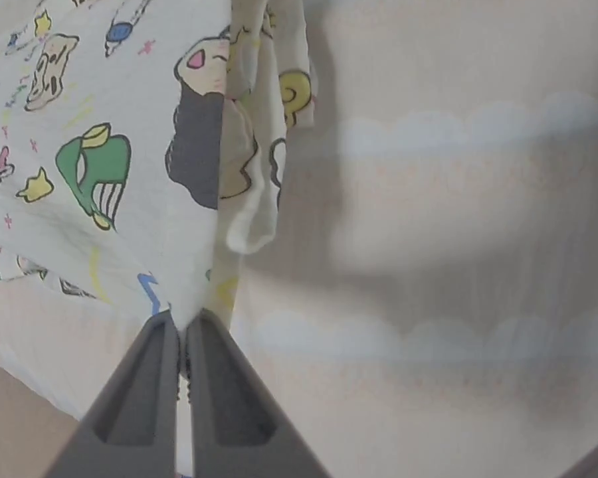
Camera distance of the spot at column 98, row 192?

9.6cm

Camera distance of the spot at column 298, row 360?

14.4cm

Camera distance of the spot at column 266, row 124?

10.1cm

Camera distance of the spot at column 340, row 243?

14.0cm

